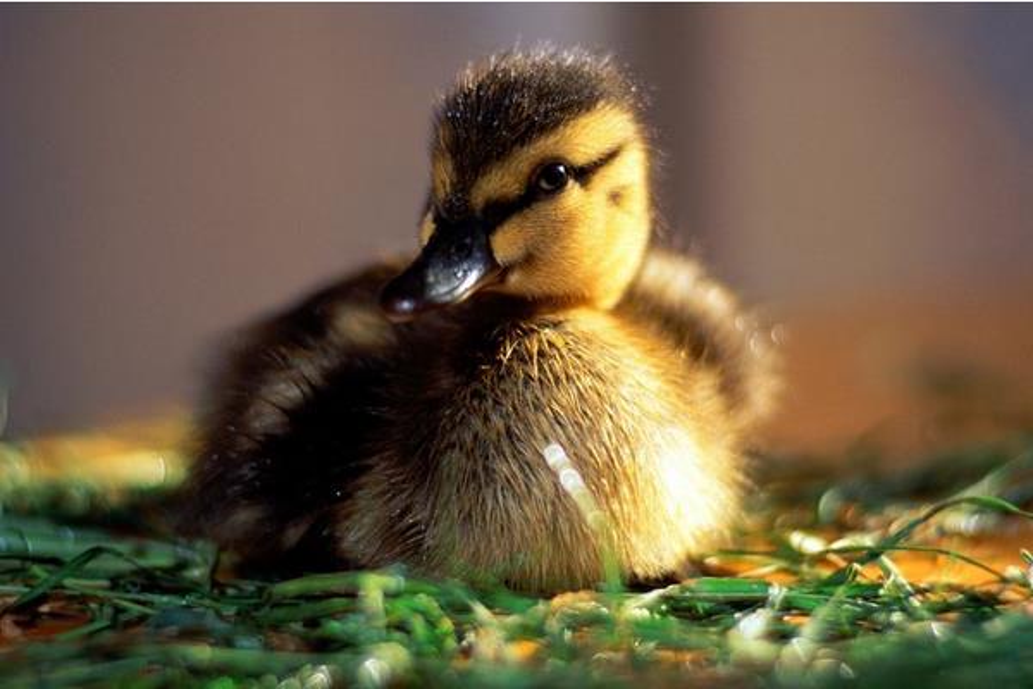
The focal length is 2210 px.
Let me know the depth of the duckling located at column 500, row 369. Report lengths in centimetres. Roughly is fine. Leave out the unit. 29
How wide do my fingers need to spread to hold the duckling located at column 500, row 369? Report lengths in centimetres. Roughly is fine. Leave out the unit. 7
